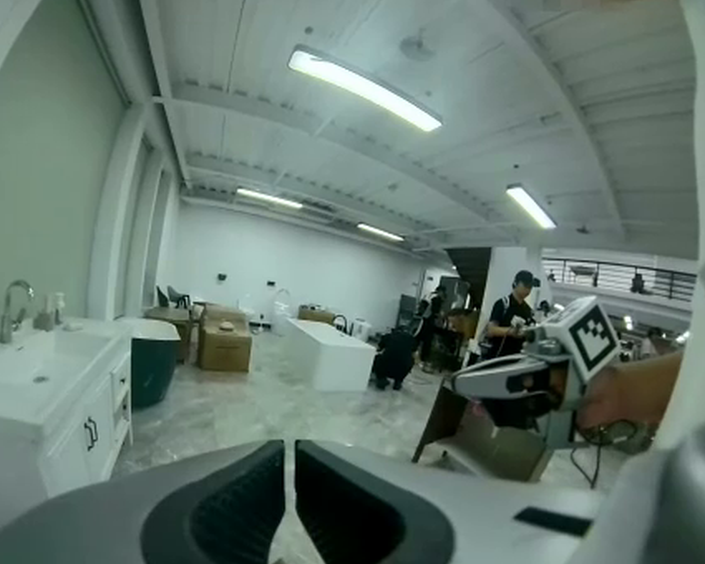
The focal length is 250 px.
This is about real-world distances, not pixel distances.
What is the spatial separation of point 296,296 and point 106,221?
12.466 feet

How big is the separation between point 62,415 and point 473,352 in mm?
5069

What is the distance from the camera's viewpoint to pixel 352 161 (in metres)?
3.340

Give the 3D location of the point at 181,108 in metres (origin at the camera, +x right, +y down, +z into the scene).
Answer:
(-1.747, -2.034, 2.120)

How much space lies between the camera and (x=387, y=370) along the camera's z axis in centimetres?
325.6

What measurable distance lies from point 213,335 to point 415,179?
3058mm

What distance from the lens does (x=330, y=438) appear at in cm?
182.7

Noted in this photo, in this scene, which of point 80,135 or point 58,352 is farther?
point 80,135

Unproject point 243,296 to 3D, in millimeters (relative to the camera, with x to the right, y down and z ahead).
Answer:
(-2146, 252, 4623)

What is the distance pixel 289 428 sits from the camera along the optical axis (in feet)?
5.922

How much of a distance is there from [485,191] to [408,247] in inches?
98.31

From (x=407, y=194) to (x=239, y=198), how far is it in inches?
121.14

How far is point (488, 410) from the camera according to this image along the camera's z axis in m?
0.275

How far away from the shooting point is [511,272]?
4791mm

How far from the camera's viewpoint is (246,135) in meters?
2.806

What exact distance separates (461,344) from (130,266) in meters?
5.843

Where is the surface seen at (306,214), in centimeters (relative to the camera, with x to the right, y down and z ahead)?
(-89.8, -137.6, 499.4)

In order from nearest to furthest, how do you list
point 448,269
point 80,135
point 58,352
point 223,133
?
point 58,352
point 80,135
point 223,133
point 448,269

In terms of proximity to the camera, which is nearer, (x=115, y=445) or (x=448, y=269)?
(x=115, y=445)

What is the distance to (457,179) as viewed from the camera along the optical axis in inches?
130.49

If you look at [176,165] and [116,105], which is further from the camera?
[176,165]

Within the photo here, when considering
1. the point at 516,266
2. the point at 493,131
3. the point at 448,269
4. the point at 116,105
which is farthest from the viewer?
the point at 448,269

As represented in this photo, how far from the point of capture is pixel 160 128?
2.098m
